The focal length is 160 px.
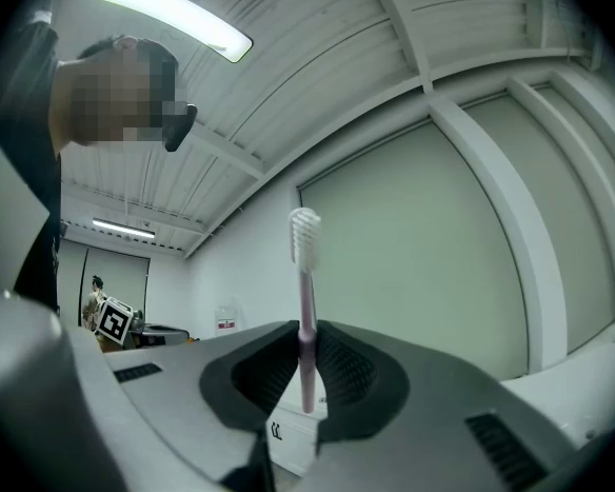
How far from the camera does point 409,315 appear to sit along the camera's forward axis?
2.989 ft

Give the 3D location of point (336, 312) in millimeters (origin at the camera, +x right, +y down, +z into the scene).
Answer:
(238, 546, 1241)

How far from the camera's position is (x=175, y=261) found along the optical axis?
3.65m

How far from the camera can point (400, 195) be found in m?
1.10

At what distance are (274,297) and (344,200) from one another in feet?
3.74

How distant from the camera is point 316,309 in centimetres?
136.4

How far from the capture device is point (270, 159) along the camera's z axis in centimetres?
169.4

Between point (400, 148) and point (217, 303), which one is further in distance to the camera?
point (217, 303)

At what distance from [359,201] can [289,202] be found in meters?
0.72

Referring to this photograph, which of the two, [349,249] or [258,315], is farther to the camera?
[258,315]

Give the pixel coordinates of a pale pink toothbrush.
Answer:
(306, 311)

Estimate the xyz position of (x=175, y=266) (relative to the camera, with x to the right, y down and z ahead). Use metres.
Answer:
(-3.639, 0.568, 3.613)

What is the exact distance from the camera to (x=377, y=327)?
102.0 cm

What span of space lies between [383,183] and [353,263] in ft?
2.36

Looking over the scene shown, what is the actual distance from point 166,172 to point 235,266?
1.57m

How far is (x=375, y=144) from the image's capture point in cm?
128.4

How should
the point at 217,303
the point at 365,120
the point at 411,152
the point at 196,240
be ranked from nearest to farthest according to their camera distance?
the point at 411,152, the point at 365,120, the point at 217,303, the point at 196,240

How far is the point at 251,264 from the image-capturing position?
1.84m
